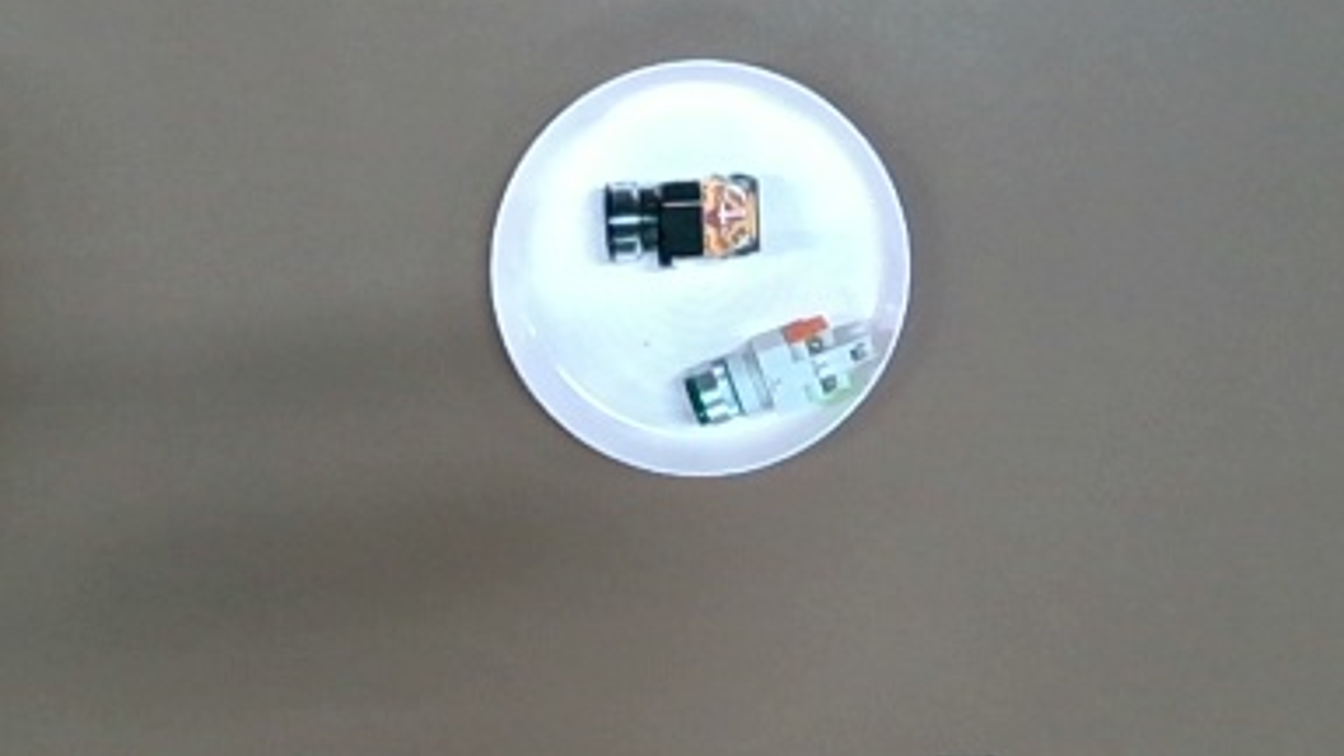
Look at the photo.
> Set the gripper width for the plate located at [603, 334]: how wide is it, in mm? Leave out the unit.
187
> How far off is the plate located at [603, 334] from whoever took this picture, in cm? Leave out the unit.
62
